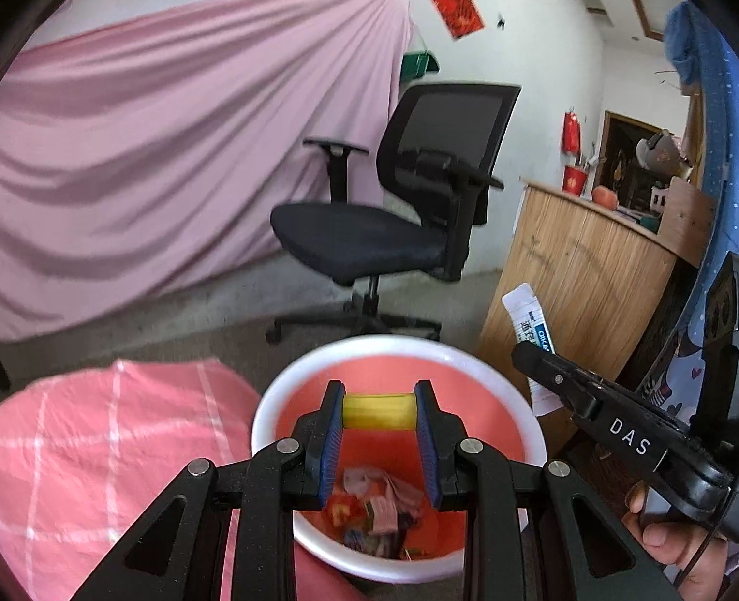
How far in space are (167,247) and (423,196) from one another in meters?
0.831

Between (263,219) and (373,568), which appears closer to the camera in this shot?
(373,568)

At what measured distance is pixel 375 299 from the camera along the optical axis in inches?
36.41

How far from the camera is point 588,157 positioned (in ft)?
7.541

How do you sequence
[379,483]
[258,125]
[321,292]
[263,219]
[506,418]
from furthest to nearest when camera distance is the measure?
[321,292]
[263,219]
[258,125]
[379,483]
[506,418]

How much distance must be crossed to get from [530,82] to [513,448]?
2.192 meters

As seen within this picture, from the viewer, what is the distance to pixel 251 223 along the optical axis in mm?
908

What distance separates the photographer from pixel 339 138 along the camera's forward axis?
3.068ft

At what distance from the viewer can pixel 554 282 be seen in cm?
59.4

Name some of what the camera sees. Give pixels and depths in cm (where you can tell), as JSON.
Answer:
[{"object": "wooden counter", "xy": [583, 269], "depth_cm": 53.1}, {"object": "basin", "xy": [297, 390], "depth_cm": 29.2}, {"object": "short yellow roll", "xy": [378, 412], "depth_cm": 10.8}, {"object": "pink checked cloth", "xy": [99, 453]}, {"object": "office chair", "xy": [399, 220]}, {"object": "pink drape", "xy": [157, 148], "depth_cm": 61.7}]

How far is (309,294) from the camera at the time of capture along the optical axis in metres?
1.272

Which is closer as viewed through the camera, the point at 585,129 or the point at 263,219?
the point at 263,219

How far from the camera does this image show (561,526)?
1.49 inches

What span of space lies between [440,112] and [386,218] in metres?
0.395

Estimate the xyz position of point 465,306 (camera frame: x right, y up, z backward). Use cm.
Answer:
(51.1, -2.9, -151.8)

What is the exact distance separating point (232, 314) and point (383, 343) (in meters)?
0.928

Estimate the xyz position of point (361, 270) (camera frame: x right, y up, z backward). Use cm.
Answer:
(-1.5, 5.6, -55.7)

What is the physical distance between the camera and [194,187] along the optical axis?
755mm
